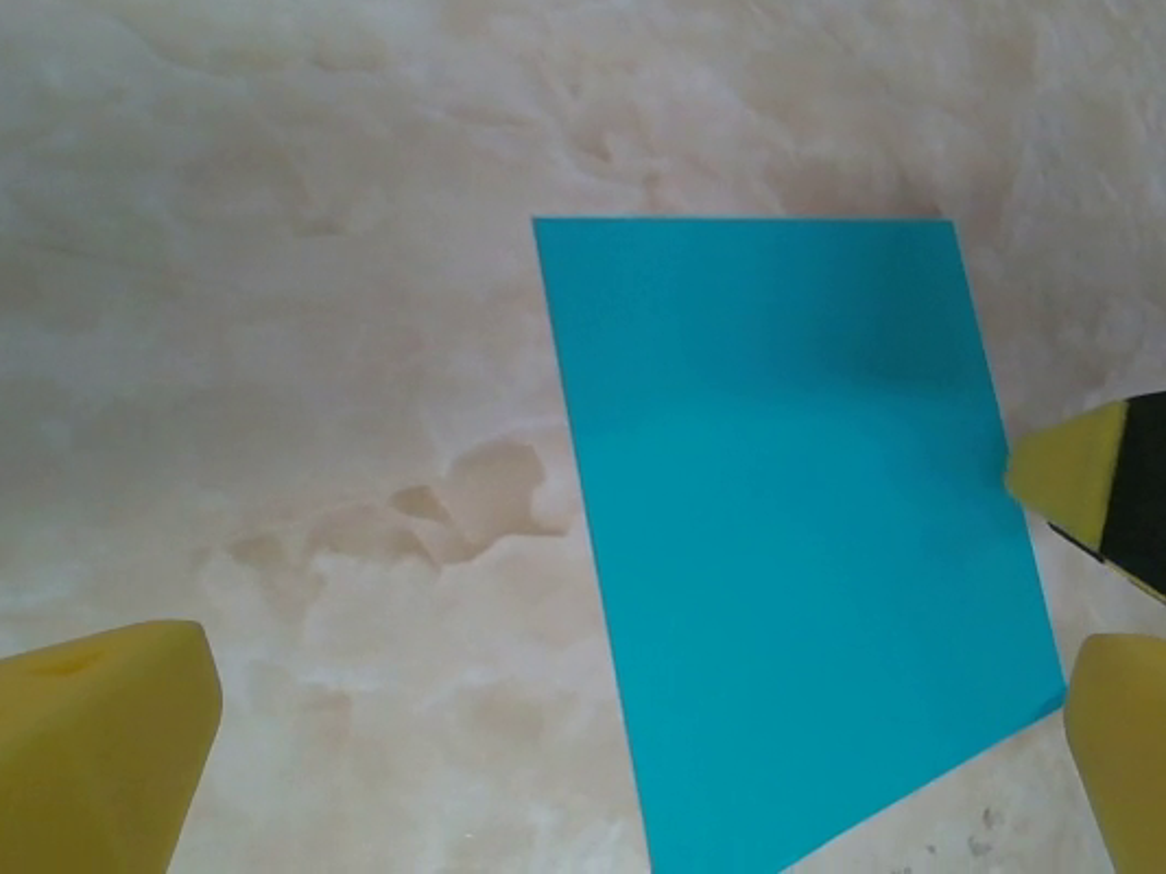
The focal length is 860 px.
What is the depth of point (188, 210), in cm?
19.1
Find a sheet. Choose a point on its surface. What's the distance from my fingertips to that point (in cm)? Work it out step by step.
Where the fingertips would meet: pixel (643, 670), depth ≈ 9.4 cm
Sheet: pixel (793, 525), depth ≈ 26.7 cm
Forward = object depth - fingertip depth = 26.7 - 9.4 = 17.3 cm
Right of the fingertips ≈ 4.8 cm
Down from the fingertips ≈ 1.8 cm
Straight-line distance = √(forward² + right² + down²) = √(17.3² + 4.8² + 1.8²) = 18.0 cm
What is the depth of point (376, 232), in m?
0.214
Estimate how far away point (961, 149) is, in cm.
36.1
